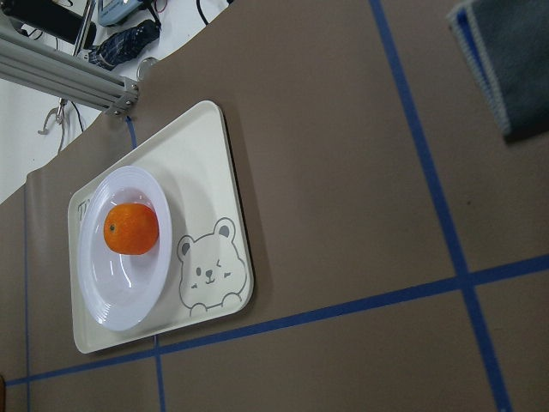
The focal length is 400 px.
1. Along the viewing direction, how far away is pixel (512, 180) (mm)?
296 millimetres
2. Give a pixel on an orange, and its distance along the optical axis in mm.
(130, 230), 506 millimetres
3. From the camera's viewpoint, is the folded grey cloth closer in than pixel (95, 208)? Write 1 for yes and 0 for no.
1
4. Pixel (20, 116) and pixel (452, 87): which one is nearer to the camera?
Pixel (452, 87)
5. In terms of distance to the camera, which is greater: the tray located at (214, 172) or pixel (499, 173)?
The tray located at (214, 172)
6. Between pixel (311, 105) and the round plate, which is at greater depth?
The round plate
